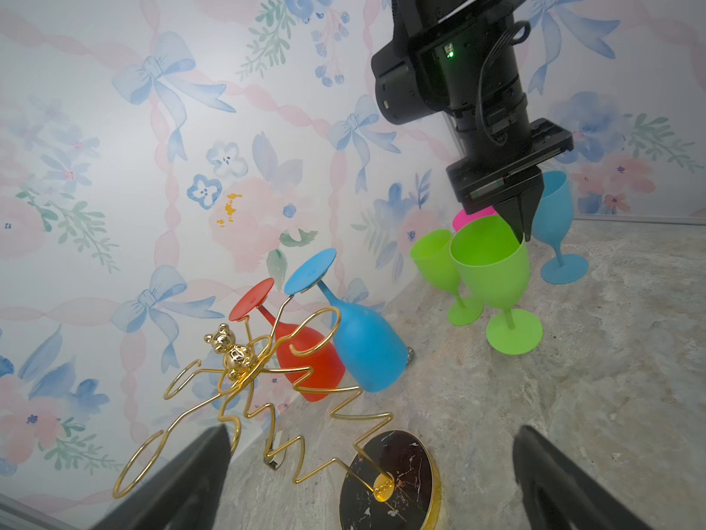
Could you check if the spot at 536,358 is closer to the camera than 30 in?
Yes.

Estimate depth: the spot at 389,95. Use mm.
291 mm.

